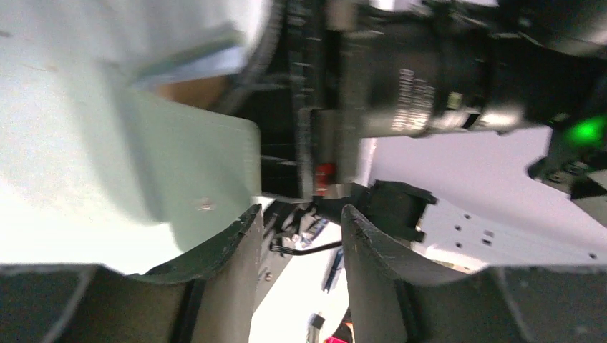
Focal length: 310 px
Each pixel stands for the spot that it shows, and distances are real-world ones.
**Estimate the distance that separates point <54, 284> and point <79, 116>.**
12.6 cm

**Point <293, 194> — depth?**
15.5 cm

**From the viewpoint of this shot, is point <409, 206> under 50 cm away? Write 1 for yes and 0 for no.**
1

**Point <54, 284> is how far from the camera?**
3.2 cm

**Guess how far point <94, 48> is from the lens.**
12.7 cm

**Say which is more distant from the camera: point <107, 92> or point <306, 276>.**
Point <306, 276>

